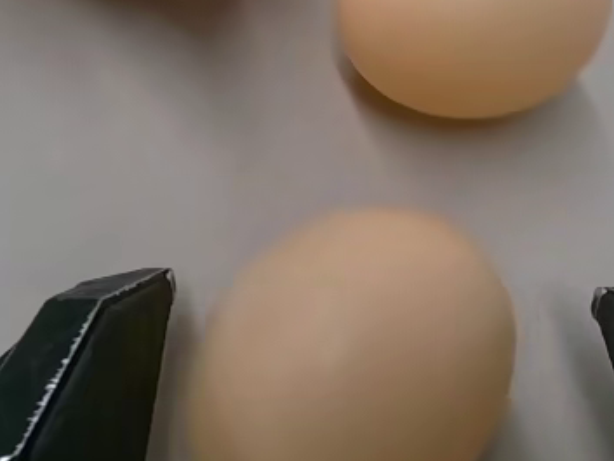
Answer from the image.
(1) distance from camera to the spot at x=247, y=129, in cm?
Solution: The depth is 12.6 centimetres.
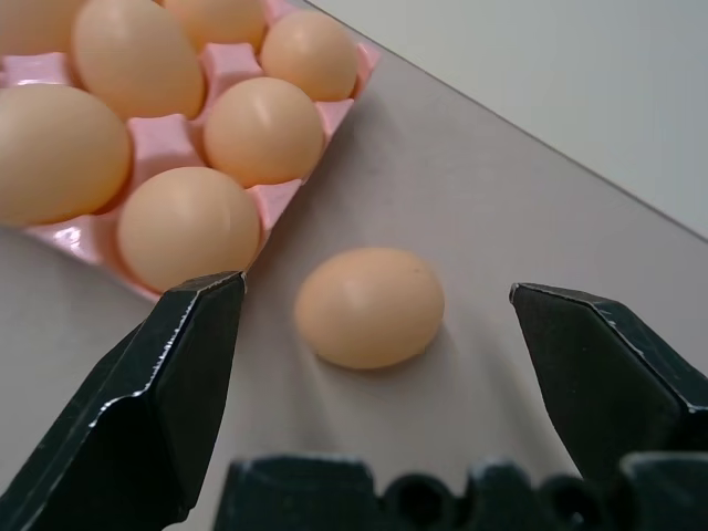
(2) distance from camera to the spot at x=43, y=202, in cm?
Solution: The depth is 12.0 centimetres.
